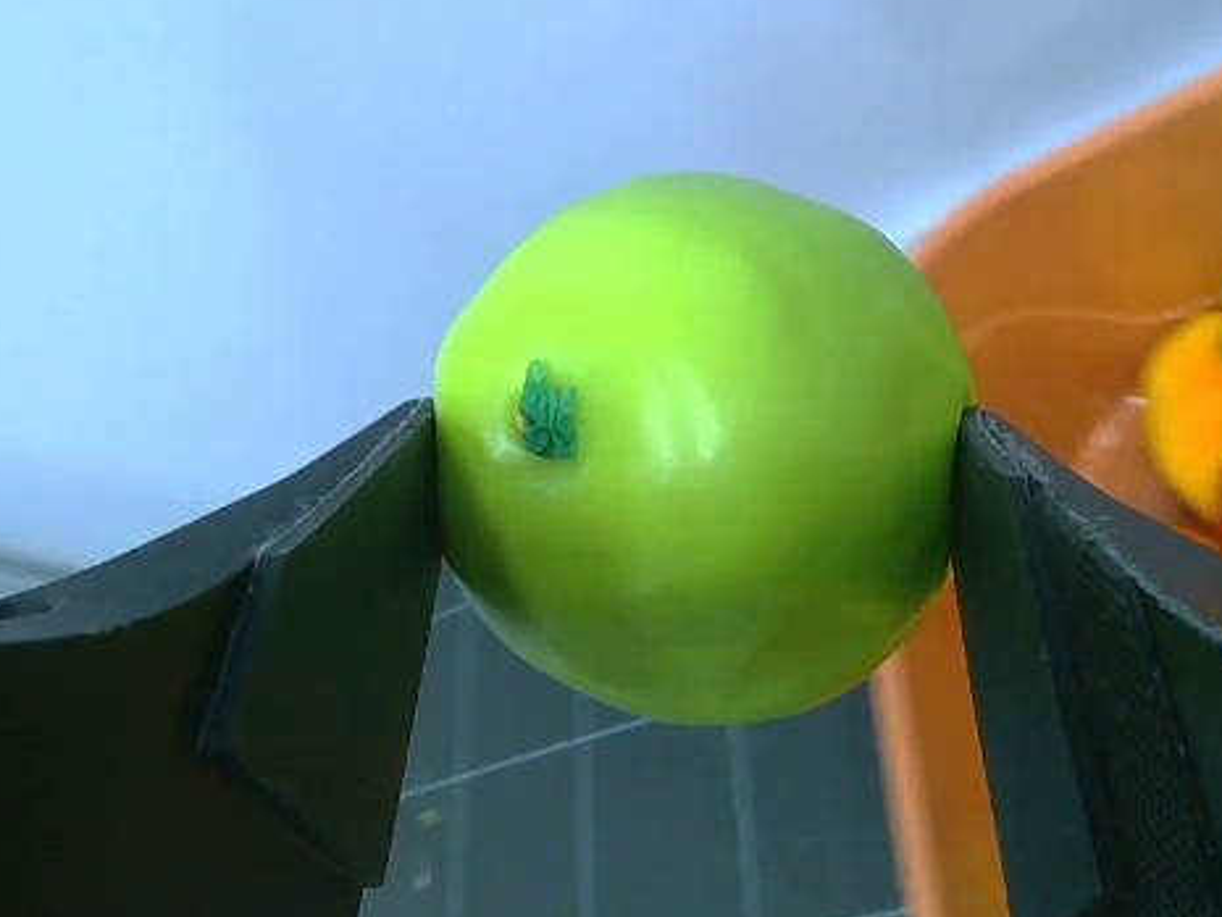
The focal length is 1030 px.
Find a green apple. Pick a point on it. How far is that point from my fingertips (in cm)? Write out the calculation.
Where the fingertips would meet: pixel (699, 438), depth ≈ 14.9 cm
Green apple: pixel (705, 450), depth ≈ 11.6 cm
Ahead = object depth - fingertip depth = 11.6 - 14.9 = -3.3 cm
Right of the fingertips ≈ 0.1 cm
Down from the fingertips ≈ -0.3 cm
Distance = sqrt(ahead^2 + right^2 + down^2) = sqrt((-3.3)^2 + 0.1^2 + (-0.3)^2) = 3.3 cm
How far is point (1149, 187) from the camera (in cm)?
32.2
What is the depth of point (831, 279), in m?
0.13
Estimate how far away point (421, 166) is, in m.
0.49
